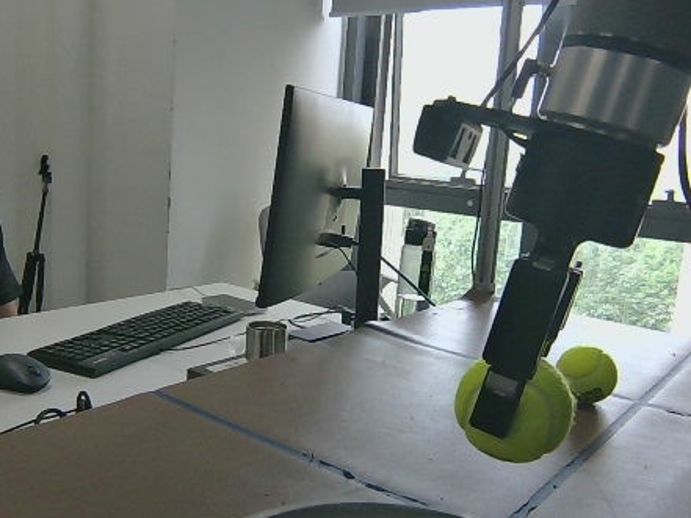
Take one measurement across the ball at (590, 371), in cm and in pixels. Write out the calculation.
True span ≈ 6.1 cm
Edges: (576, 347), (604, 396)
Span in the image = √((604 - 576)² + (396 - 347)²) = 56 px
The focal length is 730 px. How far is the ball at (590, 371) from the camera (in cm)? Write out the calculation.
Depth = focal length · true span / span in the image = 730 · 6.1 / 56 = 79.5 cm
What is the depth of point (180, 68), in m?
2.380
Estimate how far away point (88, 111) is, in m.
2.580
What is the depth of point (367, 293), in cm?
125.8
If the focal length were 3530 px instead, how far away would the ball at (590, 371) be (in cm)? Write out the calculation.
Depth = focal length · true span / span in the image = 3530 · 6.1 / 56 = 384.5 cm
